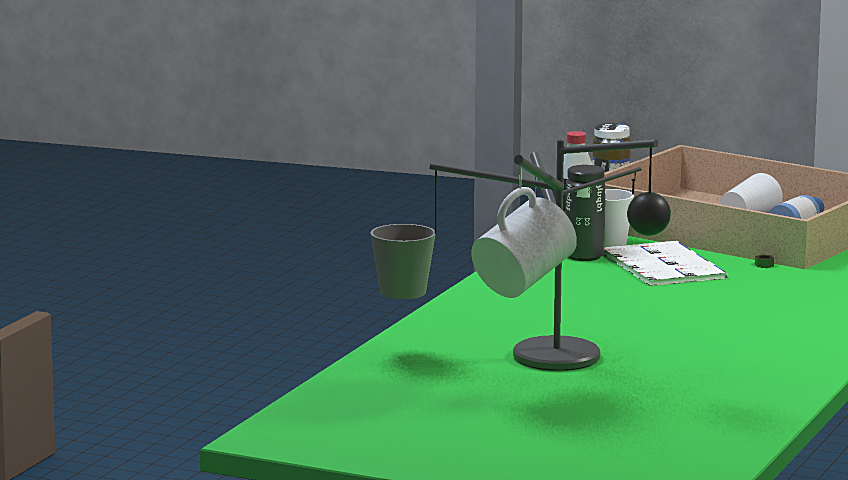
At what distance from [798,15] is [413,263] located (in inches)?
136.28

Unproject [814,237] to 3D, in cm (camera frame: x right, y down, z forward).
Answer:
(58.7, -0.4, 418.9)

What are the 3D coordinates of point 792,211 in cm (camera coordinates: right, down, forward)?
(57.2, -4.4, 432.3)

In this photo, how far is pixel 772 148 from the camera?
7.11 metres

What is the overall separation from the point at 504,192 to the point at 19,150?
2.21 m

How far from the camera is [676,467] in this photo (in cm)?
336.1

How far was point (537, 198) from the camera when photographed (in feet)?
11.88

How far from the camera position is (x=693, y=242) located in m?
4.29

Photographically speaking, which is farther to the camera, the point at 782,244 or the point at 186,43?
the point at 186,43

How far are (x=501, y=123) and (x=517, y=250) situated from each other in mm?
2294

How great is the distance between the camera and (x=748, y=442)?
3.45 m

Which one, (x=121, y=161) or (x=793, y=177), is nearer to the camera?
(x=793, y=177)

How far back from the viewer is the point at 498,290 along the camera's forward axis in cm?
360.4

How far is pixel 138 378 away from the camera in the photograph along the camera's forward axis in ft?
18.94

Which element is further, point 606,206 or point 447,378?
point 606,206

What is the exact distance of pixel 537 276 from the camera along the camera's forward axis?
3576mm

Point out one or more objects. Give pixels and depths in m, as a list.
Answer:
- ball (648,213): 3.579 m
- mug (523,244): 3.555 m

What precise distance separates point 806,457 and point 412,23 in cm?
234.2
